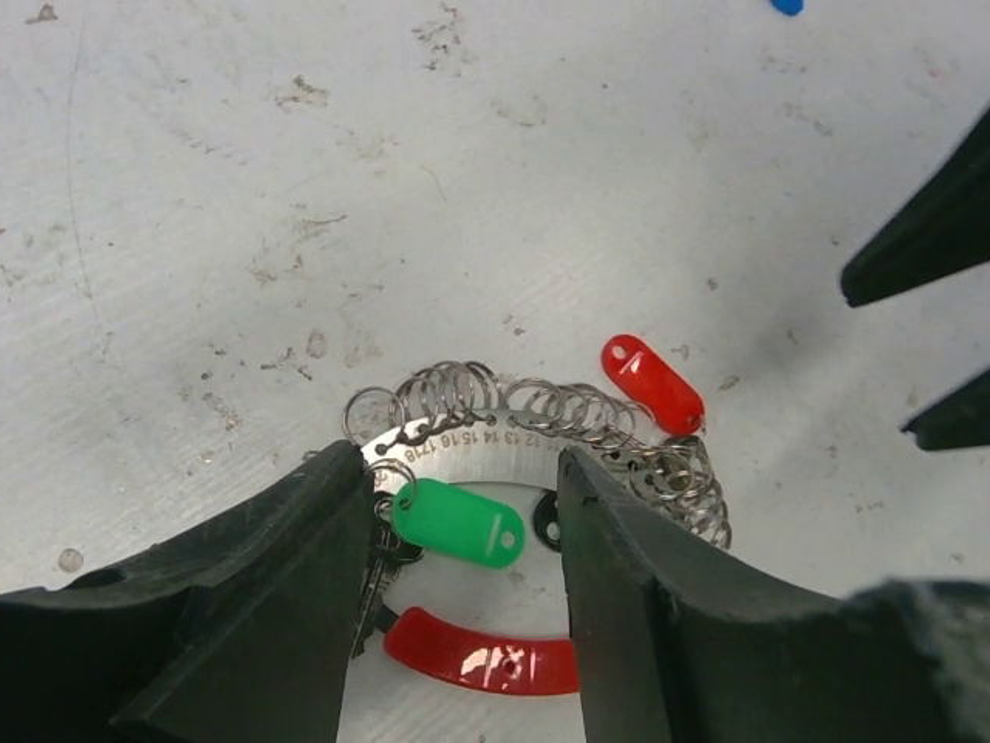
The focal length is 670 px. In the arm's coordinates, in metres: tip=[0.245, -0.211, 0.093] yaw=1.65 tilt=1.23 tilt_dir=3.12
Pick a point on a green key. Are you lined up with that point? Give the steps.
Green key: pixel (446, 519)
Going straight down, the gripper lands at: (401, 504)
Offset right in the image: about 0.016 m
Offset up in the image: about -0.004 m
Image right, in the arm's axes = (cos(yaw), sin(yaw)) = (cos(1.65), sin(1.65)) = (-0.079, 0.997)
Image up, in the arm's axes = (-sin(yaw), cos(yaw)) = (-0.997, -0.079)
Move = offset right * image right + offset up * image up = 0.016 * (-0.079, 0.997) + (-0.004) * (-0.997, -0.079) = (0.003, 0.016) m
New position = tip + move = (0.245, -0.211) + (0.003, 0.016) = (0.248, -0.195) m
Length of the move = sqrt(0.003^2 + 0.016^2) = 0.016 m
Lined up (within 0.02 m)? 0.016 < 0.02, so yes
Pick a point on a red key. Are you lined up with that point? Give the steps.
Red key: pixel (642, 375)
Going straight down, the gripper lands at: (401, 504)
Offset right in the image: about 0.094 m
Offset up in the image: about 0.056 m
Image right, in the arm's axes = (cos(yaw), sin(yaw)) = (cos(1.65), sin(1.65)) = (-0.079, 0.997)
Image up, in the arm's axes = (-sin(yaw), cos(yaw)) = (-0.997, -0.079)
Move = offset right * image right + offset up * image up = 0.094 * (-0.079, 0.997) + 0.056 * (-0.997, -0.079) = (-0.063, 0.089) m
New position = tip + move = (0.245, -0.211) + (-0.063, 0.089) = (0.182, -0.122) m
Length of the move = sqrt((-0.063)^2 + 0.089^2) = 0.109 m
Lined up (within 0.02 m)? 0.109 >= 0.02, so no
